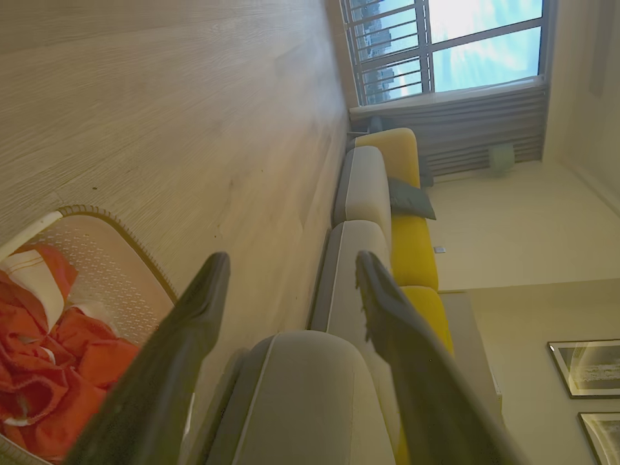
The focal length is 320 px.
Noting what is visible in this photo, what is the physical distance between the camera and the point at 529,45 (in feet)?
11.773

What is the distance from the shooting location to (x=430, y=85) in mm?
3827

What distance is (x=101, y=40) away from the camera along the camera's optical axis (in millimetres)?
553

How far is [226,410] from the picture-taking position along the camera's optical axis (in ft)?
2.396

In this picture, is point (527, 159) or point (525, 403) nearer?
point (525, 403)

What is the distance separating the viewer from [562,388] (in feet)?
6.748

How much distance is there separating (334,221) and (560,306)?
6.369ft

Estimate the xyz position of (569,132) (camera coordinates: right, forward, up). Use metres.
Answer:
(3.036, 3.636, 1.175)

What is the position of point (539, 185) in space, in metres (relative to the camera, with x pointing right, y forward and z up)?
(2.471, 3.400, 0.513)

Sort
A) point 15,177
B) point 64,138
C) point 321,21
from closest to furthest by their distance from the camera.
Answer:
1. point 15,177
2. point 64,138
3. point 321,21

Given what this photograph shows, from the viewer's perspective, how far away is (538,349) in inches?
90.49

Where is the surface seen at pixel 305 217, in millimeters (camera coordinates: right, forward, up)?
(-26, 1625, 75)

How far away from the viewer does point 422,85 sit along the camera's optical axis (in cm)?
384.9

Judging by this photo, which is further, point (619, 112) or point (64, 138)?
point (619, 112)

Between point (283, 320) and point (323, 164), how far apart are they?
124.4cm

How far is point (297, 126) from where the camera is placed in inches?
66.27

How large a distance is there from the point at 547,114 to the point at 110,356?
455.8 centimetres

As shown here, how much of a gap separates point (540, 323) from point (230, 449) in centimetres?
267.1

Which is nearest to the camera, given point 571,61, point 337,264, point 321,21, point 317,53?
point 337,264

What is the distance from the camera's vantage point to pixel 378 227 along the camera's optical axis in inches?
77.49

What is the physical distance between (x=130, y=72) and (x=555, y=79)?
4.346 m

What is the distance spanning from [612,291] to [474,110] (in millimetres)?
2238

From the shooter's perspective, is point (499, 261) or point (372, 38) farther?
point (372, 38)
